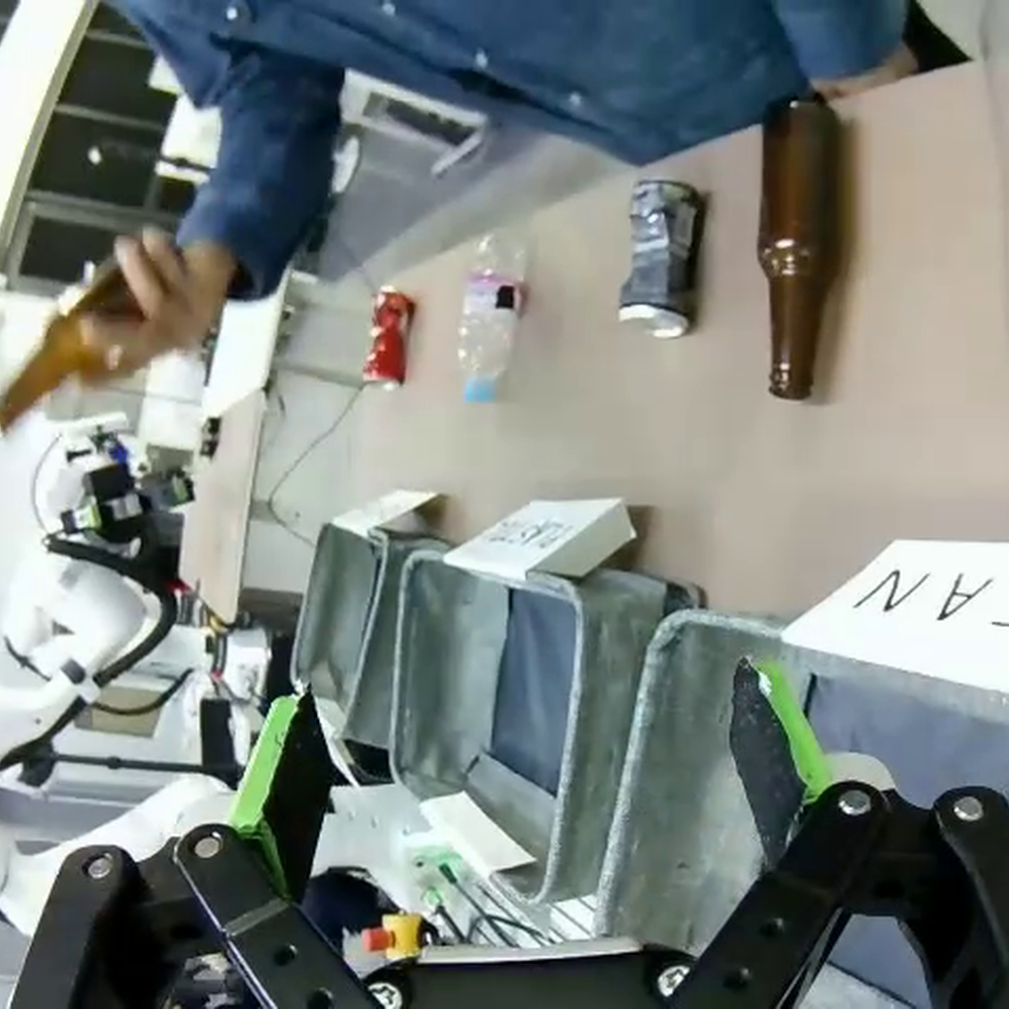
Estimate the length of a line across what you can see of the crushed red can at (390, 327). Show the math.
Physical size ≈ 13.1 cm
Endpoints: (382, 385), (396, 291)
Size in the image = √((396 - 382)² + (385 - 291)²) = 95 px
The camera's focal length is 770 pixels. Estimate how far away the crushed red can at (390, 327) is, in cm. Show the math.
Distance = focal length · physical size / size in the image = 770 · 13.1 / 95 = 106.2 cm
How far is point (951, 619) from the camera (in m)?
0.27
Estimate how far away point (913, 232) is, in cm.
37.8
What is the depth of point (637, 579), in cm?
51.1
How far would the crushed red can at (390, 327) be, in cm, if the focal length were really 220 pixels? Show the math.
Distance = focal length · physical size / size in the image = 220 · 13.1 / 95 = 30.3 cm
